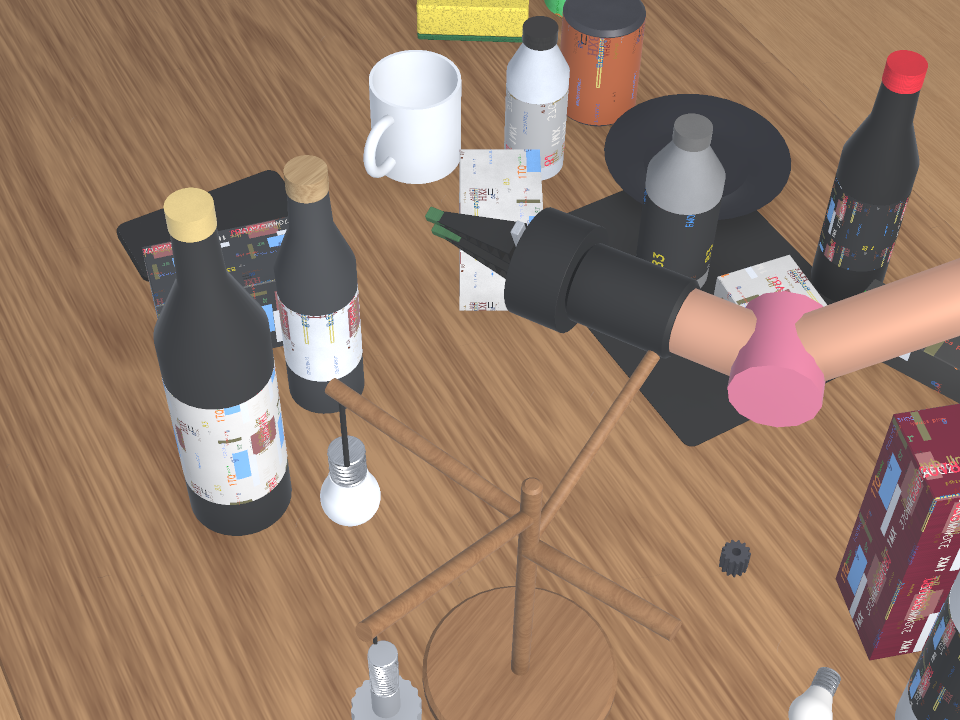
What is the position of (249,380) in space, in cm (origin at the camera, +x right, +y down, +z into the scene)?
(-15.1, 1.3, 101.5)

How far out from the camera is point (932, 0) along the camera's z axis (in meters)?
2.902

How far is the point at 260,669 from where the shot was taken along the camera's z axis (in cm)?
106.7

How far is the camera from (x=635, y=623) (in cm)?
109.4

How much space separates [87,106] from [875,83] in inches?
67.06

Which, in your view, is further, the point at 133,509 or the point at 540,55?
the point at 540,55

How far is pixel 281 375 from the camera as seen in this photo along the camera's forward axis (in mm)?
1236

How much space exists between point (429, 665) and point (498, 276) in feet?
1.124

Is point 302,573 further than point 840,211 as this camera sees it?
No

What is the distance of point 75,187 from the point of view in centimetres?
137.2

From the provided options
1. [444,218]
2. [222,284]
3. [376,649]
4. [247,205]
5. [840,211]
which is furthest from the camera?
[247,205]

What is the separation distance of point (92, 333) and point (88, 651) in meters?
0.296

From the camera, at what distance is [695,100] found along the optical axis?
4.713 ft

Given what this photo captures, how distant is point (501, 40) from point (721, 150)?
254mm

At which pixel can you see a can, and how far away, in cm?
[602, 57], 136.7 cm

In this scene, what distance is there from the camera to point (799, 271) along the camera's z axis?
1.277 metres

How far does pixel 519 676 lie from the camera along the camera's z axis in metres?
1.050

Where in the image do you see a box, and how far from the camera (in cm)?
(906, 534), 97.9 cm

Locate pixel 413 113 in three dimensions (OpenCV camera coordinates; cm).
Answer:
(-5.7, -21.0, 131.8)
